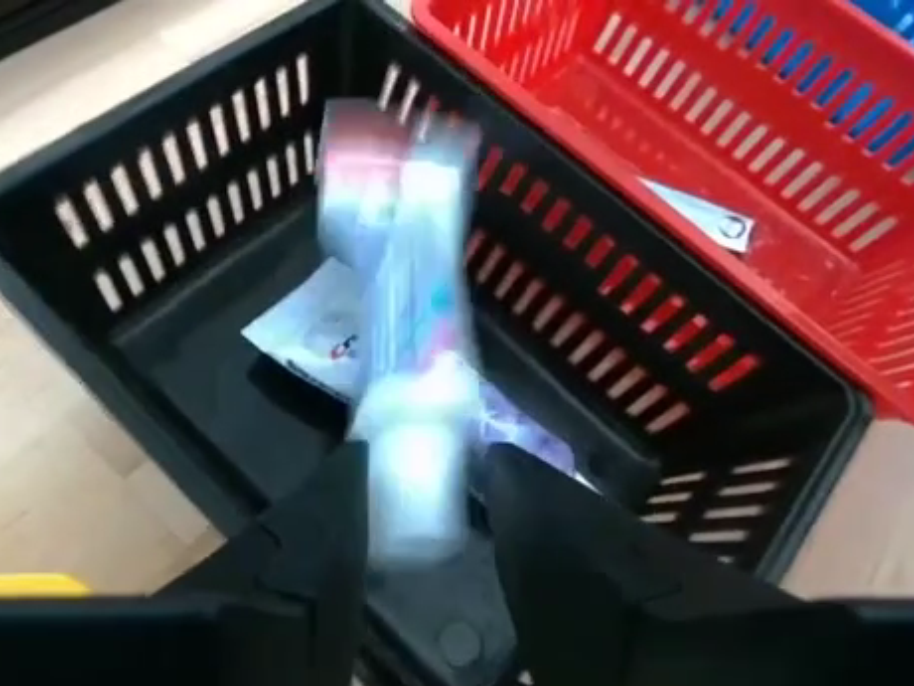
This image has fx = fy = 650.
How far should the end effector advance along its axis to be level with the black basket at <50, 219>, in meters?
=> 0.036 meters or so.
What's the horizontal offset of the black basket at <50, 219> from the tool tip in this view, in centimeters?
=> Should be 7.6 centimeters left.
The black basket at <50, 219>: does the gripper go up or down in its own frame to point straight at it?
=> Move the gripper up.
